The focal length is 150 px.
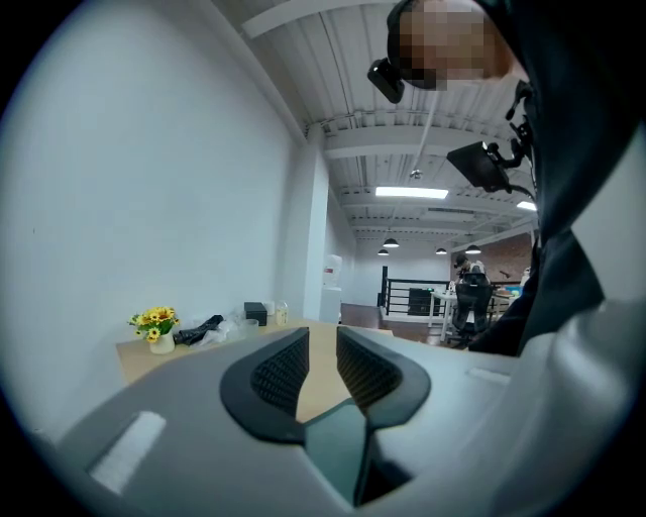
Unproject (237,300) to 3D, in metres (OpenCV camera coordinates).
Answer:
(-0.578, 0.318, 0.957)

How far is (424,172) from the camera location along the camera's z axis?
2377mm

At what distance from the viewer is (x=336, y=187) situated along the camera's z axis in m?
3.409

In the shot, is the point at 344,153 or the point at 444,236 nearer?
the point at 344,153

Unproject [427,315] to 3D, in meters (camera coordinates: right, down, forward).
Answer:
(2.628, 1.506, 3.170)

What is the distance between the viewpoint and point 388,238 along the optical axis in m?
4.742

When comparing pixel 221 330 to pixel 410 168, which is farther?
pixel 410 168

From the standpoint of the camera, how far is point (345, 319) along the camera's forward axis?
337.5 centimetres

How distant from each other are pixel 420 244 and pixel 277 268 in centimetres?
464.1

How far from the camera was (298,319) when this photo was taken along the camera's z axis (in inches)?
40.97

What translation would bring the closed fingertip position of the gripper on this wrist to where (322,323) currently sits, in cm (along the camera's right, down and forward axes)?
(0.2, 42.2, 88.5)

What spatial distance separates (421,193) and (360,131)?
4.088ft

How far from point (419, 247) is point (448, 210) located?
1.506m

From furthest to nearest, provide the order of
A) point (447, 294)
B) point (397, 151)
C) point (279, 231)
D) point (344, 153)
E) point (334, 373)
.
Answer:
point (447, 294), point (344, 153), point (397, 151), point (279, 231), point (334, 373)

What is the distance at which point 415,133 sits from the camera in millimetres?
1428

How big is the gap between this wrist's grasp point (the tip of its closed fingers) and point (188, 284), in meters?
0.873

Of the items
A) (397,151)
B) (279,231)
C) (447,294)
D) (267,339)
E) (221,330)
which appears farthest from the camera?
(447,294)

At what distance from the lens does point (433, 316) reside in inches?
117.18

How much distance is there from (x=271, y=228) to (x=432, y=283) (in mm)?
3692

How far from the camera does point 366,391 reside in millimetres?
70

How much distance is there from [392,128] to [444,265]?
4.427m

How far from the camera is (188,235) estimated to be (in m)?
0.628

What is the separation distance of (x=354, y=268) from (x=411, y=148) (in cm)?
379.9

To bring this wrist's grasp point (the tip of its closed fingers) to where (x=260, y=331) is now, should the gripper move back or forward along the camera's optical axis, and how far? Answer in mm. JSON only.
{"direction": "forward", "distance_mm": 656}

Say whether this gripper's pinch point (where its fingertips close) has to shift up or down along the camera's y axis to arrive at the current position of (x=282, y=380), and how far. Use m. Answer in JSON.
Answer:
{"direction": "down", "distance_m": 0.020}

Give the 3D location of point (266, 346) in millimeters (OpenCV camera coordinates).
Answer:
(-31, 53, 77)
